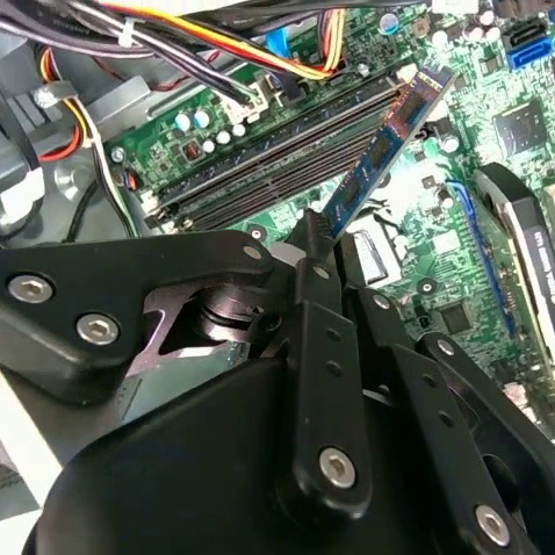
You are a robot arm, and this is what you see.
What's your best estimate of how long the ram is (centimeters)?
6
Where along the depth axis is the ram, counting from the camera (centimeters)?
16
